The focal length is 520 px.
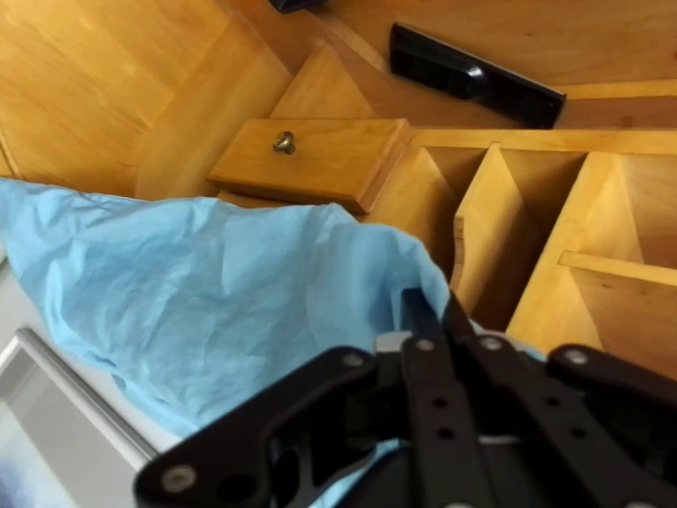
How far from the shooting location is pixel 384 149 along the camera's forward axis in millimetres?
407

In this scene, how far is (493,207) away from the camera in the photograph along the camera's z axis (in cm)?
39.3

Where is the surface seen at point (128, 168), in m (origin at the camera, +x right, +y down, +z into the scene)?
(-0.240, -0.098, 0.594)

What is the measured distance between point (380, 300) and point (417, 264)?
0.023 m

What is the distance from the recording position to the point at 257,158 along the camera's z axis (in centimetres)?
50.1

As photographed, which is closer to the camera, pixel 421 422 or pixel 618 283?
pixel 421 422

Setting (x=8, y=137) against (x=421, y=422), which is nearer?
(x=421, y=422)

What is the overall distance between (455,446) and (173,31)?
63.7 cm

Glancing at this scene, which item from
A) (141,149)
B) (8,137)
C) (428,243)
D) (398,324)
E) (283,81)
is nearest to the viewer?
(398,324)

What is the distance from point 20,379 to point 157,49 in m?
0.739

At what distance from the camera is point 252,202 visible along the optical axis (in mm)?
520

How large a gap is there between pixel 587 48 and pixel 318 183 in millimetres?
277

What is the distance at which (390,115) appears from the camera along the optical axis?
68.3 centimetres

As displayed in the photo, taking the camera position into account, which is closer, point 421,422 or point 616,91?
point 421,422

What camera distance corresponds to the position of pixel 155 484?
82 mm

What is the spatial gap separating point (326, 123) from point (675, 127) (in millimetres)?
321

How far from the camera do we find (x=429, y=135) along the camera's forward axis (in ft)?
1.418

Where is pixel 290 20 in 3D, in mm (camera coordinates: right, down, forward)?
(-58, -283, 629)

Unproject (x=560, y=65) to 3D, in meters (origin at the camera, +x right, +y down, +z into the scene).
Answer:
(0.214, -0.182, 0.500)

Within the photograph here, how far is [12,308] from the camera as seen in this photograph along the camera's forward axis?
1142 mm

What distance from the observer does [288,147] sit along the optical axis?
46.6 cm

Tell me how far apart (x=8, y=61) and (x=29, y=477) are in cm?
66.9

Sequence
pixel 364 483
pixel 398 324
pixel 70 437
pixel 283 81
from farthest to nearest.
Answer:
pixel 70 437 → pixel 283 81 → pixel 398 324 → pixel 364 483
